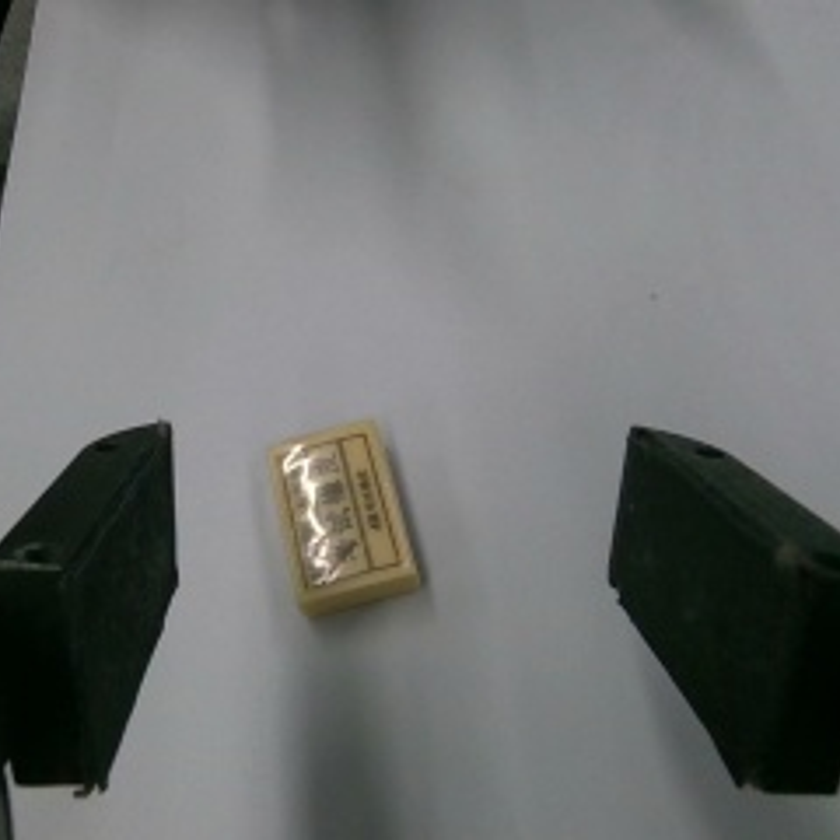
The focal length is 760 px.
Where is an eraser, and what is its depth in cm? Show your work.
Position in the image: (344, 516)
Edge pixels: (319, 432), (363, 601)
Apparent size = sqrt((363 - 319)^2 + (601 - 432)^2) = 175 px
Real size ≈ 3.3 cm
Distance from the camera = focal length * real size / apparent size = 760 * 3.3 / 175 = 14.3 cm
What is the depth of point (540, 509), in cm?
15.1
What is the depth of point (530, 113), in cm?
20.0
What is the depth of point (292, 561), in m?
0.14
